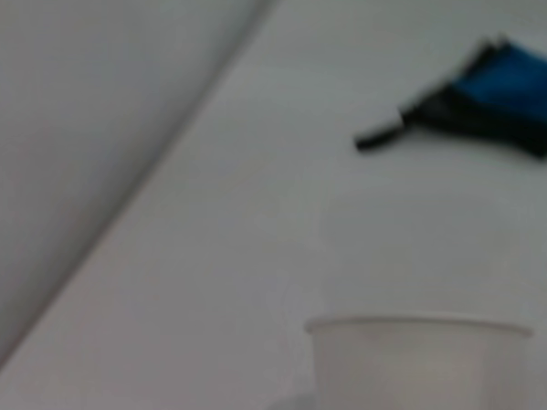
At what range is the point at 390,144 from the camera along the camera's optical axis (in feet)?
1.38

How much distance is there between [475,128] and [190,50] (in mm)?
255

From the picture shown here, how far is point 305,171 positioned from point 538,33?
0.23m

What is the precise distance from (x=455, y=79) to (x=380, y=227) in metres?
0.15

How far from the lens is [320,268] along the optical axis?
359 mm

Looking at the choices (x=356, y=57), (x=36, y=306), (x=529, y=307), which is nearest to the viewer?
(x=529, y=307)

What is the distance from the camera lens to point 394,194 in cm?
38.7

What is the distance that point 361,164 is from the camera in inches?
16.25

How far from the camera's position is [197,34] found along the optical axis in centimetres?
50.8

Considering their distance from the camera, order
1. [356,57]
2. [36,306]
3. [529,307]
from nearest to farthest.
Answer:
[529,307] < [36,306] < [356,57]

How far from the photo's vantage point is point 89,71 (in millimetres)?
398

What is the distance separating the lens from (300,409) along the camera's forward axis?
301mm

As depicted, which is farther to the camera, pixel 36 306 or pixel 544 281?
pixel 36 306

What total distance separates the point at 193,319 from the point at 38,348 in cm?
10.5

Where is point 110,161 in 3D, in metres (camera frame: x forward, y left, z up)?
(0.436, 0.128, 0.034)

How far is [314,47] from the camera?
1.733 ft

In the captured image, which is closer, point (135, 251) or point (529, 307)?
point (529, 307)

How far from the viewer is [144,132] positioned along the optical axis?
1.529 ft

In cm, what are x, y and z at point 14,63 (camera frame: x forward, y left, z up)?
(34.3, 15.8, 8.7)

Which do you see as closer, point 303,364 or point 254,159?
point 303,364

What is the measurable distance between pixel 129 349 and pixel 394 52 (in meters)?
0.33

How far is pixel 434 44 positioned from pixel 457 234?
0.21 metres

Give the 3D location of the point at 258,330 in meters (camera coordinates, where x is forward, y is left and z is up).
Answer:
(0.340, 0.009, -0.077)
